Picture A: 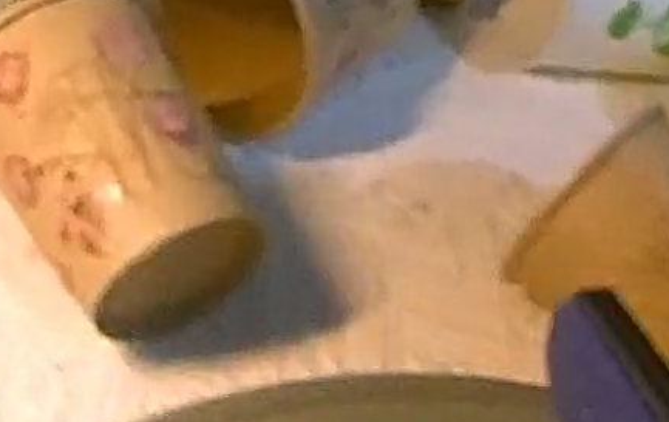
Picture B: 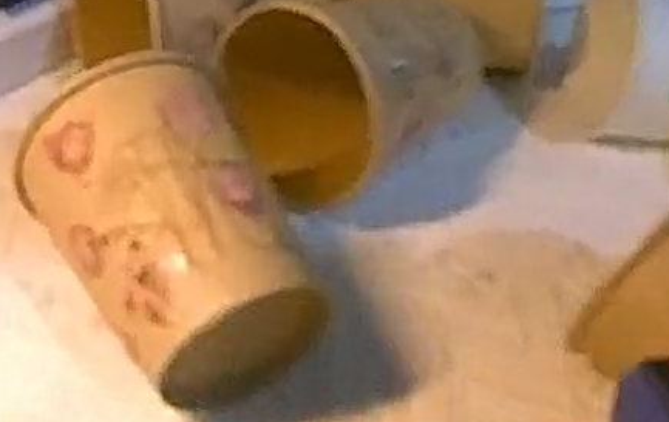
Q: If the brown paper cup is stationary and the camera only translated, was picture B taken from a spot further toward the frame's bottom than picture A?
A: no
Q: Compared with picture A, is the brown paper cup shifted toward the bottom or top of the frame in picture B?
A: bottom
